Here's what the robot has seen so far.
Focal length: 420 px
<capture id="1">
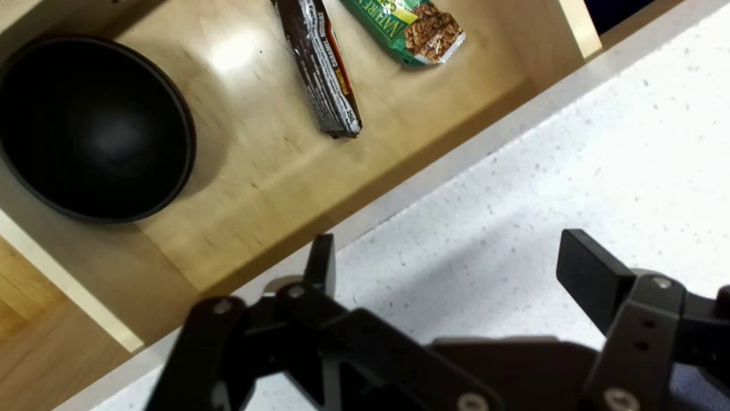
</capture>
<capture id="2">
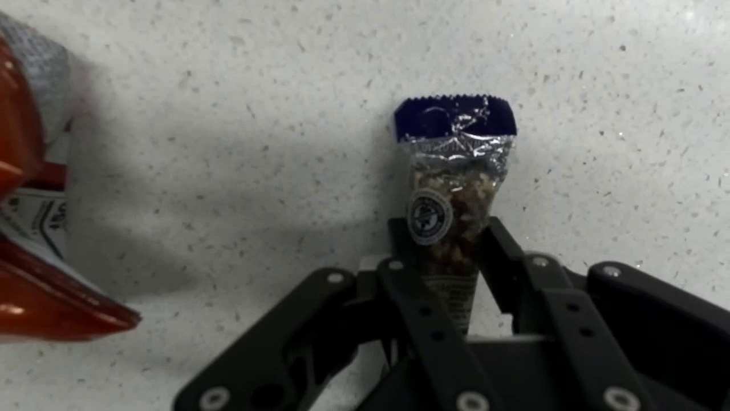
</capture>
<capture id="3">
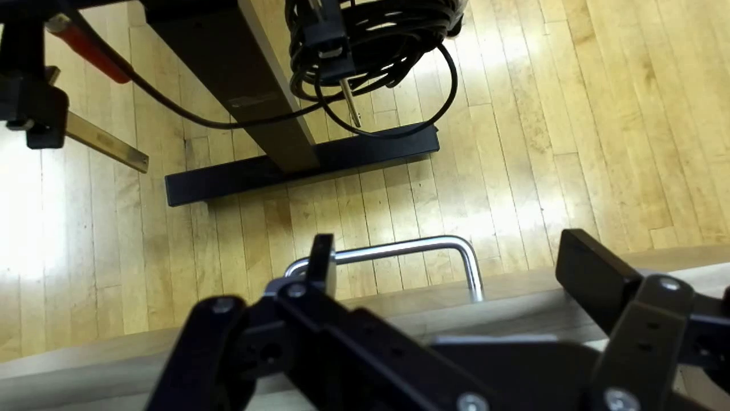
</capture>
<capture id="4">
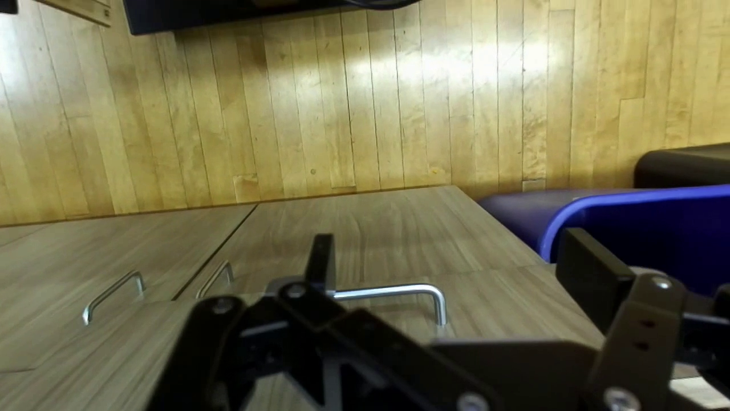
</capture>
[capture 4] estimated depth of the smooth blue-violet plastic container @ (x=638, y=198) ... 52.7 cm.
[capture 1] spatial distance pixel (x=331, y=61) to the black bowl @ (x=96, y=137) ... 18.6 cm.
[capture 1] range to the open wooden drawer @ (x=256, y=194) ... 35.3 cm.
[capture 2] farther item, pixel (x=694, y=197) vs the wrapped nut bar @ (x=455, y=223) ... Pixel (x=694, y=197).
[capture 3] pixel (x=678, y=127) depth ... 100.4 cm.
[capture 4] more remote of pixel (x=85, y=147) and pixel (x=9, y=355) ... Pixel (x=85, y=147).
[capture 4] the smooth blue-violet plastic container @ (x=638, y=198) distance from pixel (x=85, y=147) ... 108.7 cm.
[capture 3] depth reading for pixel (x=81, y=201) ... 99.4 cm.
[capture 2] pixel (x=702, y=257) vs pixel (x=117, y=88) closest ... Pixel (x=117, y=88).
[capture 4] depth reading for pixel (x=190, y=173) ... 98.0 cm.
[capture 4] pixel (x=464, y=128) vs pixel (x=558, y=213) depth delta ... 45.1 cm.
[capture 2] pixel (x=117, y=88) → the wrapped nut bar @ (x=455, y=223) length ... 13.0 cm.
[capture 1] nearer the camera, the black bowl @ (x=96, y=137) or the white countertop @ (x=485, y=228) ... The white countertop.
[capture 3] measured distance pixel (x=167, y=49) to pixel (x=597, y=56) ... 108.2 cm.
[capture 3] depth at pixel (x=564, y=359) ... 8.8 cm.
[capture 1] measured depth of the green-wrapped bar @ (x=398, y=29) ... 29.8 cm.
